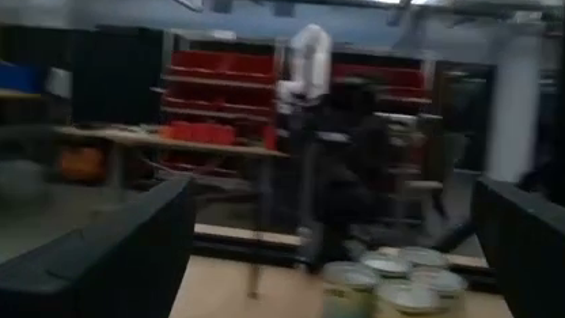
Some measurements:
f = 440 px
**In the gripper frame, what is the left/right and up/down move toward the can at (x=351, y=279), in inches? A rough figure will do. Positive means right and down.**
[2, 11]

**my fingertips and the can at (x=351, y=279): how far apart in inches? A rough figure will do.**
17

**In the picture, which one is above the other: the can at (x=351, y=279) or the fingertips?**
the fingertips

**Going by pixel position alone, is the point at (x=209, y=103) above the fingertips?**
yes

